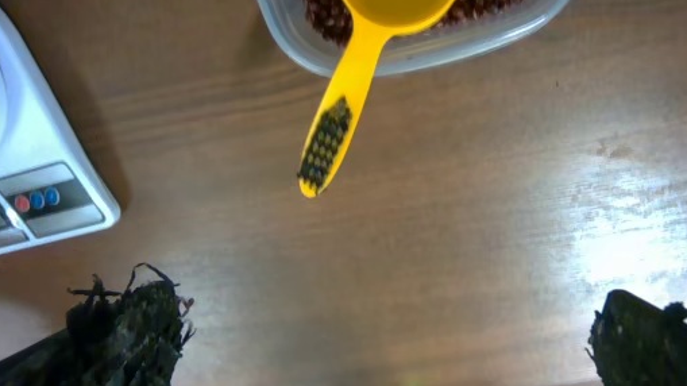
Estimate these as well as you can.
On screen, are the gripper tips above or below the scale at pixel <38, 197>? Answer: below
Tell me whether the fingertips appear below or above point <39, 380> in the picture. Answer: above
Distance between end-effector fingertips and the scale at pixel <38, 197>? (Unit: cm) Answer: 36.2
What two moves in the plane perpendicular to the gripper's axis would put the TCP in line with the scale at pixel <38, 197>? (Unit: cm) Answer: left 27.4, down 10.2
